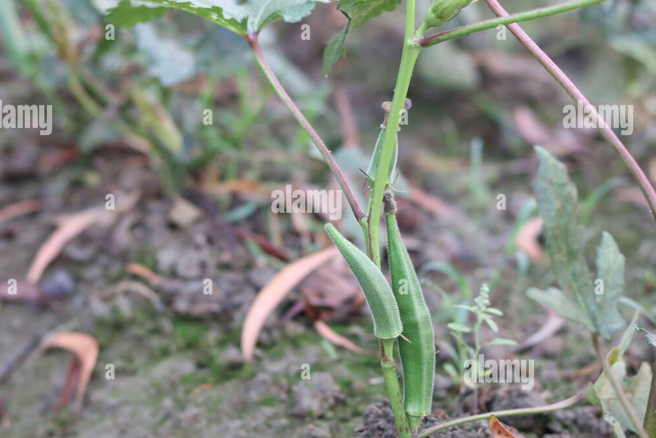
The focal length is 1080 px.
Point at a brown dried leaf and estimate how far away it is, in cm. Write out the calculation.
Location: (74, 230)
Edge pixels: (27, 271), (137, 192)
Span in pixels = √((137 - 27)² + (271 - 192)²) = 135 px
Physical span ≈ 12.7 cm
Depth = focal length × physical span / span in pixels = 1080 × 12.7 / 135 = 101.6 cm
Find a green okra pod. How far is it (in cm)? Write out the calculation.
Location: (411, 324)
Edge pixels: (390, 194), (425, 414)
Span in pixels = √((425 - 390)² + (414 - 194)²) = 223 px
Physical span ≈ 12.8 cm
Depth = focal length × physical span / span in pixels = 1080 × 12.8 / 223 = 62.0 cm
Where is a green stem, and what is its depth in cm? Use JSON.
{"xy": [377, 209], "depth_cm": 59.8}
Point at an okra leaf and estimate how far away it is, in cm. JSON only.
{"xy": [230, 9], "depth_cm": 65.2}
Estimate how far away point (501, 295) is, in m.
0.917
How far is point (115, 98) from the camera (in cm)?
104.0
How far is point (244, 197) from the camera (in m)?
1.007
